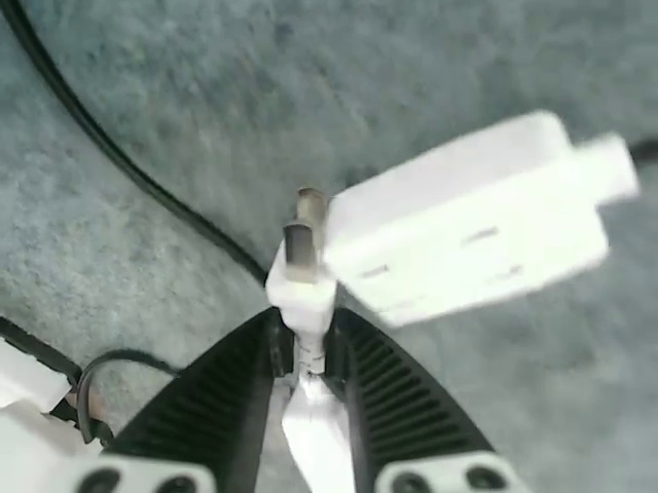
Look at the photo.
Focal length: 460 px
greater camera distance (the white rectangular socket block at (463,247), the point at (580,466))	point at (580,466)
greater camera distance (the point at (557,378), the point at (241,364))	point at (557,378)
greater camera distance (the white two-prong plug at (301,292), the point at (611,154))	white two-prong plug at (301,292)
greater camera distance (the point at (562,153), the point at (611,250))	point at (611,250)
